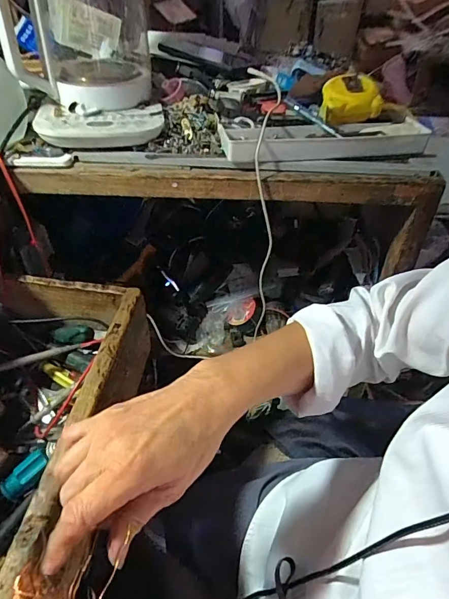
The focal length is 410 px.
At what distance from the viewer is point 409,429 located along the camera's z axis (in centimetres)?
31.9

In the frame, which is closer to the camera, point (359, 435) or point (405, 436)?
point (405, 436)

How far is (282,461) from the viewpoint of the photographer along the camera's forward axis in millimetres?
626

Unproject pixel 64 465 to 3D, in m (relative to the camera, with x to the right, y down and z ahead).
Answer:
(-0.118, 0.122, 0.300)

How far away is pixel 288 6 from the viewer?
88.02 inches

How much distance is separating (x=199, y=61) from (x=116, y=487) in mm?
614

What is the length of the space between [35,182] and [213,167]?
0.758ft

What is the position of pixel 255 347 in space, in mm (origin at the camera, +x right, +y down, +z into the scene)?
(29, 45, 380)

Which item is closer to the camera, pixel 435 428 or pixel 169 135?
pixel 435 428

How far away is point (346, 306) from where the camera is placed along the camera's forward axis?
1.368 ft

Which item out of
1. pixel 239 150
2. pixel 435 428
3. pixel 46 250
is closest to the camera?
pixel 435 428

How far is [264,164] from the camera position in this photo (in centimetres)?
52.0

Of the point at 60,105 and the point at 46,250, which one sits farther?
the point at 46,250

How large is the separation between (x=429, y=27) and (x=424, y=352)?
237.9 centimetres

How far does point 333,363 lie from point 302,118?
35.1 centimetres

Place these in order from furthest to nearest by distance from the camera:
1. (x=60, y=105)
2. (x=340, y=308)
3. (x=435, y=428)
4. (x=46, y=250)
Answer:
(x=46, y=250)
(x=60, y=105)
(x=340, y=308)
(x=435, y=428)

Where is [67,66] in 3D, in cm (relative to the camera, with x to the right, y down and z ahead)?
(-24.6, -36.5, 63.9)

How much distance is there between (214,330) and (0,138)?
1.566ft

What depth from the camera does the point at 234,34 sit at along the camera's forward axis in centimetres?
205.9

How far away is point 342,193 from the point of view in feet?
1.704

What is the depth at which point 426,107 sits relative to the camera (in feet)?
5.990

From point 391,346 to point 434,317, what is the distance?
4.5cm

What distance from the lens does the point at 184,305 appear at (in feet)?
2.647
